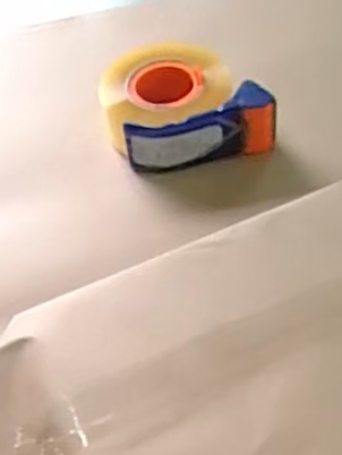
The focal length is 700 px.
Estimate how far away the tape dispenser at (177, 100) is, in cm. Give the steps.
Endpoints: (101, 105), (276, 105)
Real size ≈ 17.9 cm
Apparent size = 276 - 101 = 175 px
Distance from the camera = focal length · real size / apparent size = 700 · 17.9 / 175 = 71.6 cm
